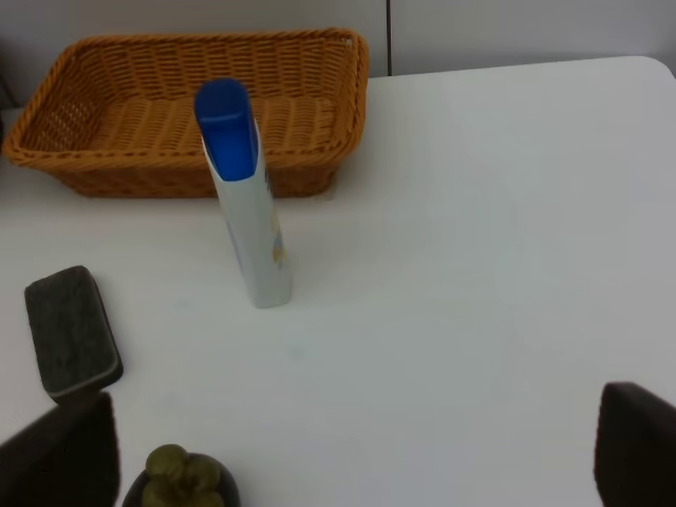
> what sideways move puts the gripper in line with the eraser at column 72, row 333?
Left 6.9 in.
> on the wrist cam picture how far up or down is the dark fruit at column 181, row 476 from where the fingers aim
Down 6.0 in.
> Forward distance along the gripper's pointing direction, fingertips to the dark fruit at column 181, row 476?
6.2 in.
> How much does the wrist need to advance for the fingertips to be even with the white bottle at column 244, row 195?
10.5 in.
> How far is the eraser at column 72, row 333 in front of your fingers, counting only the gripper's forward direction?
11.5 in.
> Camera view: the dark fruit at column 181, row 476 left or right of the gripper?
Left.
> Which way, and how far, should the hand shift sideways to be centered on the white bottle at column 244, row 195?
Left 2.0 in.
